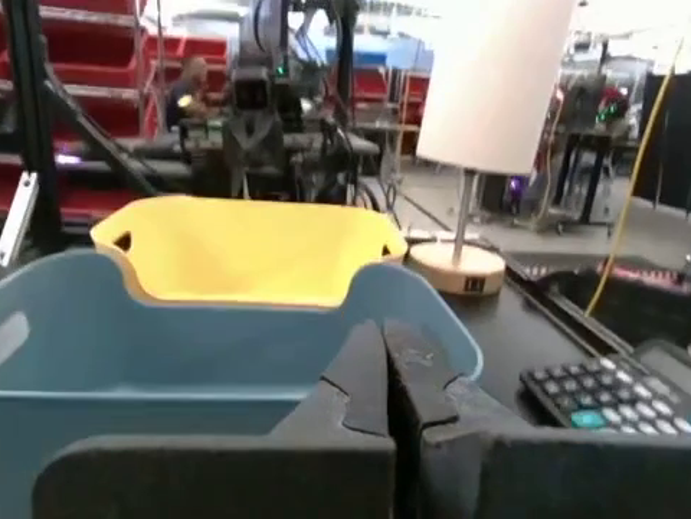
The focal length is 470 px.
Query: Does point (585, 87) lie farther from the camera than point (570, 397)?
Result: Yes
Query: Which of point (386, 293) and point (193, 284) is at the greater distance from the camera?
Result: Point (193, 284)
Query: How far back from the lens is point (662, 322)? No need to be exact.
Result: 186 centimetres
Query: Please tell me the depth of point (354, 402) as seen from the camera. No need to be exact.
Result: 7 centimetres
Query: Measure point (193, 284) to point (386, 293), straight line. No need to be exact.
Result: 26 centimetres
